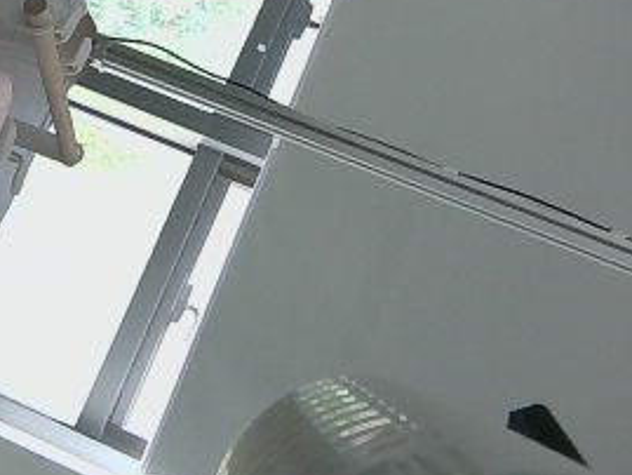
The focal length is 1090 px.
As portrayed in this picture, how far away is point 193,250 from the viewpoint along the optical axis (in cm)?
280.6

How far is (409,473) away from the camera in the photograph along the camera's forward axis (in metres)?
0.238

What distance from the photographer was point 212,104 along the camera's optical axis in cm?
138.2

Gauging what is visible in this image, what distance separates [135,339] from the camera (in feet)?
8.964

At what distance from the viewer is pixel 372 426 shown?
26.5cm

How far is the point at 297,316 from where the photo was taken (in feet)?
8.612

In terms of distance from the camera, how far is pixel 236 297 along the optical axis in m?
2.621

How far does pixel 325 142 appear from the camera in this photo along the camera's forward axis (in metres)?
1.386

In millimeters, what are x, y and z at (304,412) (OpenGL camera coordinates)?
(-3, -44, -287)

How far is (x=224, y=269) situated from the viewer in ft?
8.641
